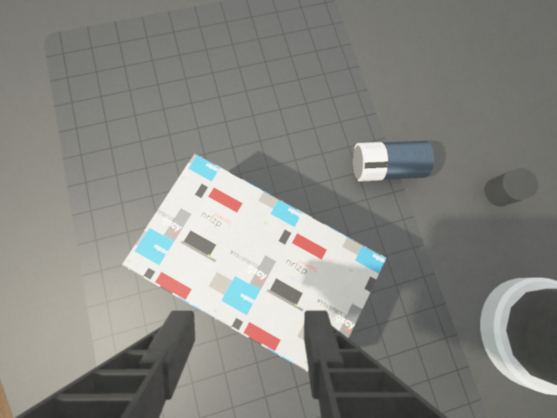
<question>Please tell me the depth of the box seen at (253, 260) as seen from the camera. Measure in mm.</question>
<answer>220 millimeters.</answer>
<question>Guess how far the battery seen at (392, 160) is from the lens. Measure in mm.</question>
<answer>286 millimeters.</answer>
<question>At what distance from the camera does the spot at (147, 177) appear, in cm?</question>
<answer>30.3 centimeters.</answer>
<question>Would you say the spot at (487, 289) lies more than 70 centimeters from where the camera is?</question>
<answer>No.</answer>
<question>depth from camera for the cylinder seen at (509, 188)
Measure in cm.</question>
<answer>29.5 centimeters.</answer>
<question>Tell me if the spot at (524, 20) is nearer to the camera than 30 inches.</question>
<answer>Yes.</answer>
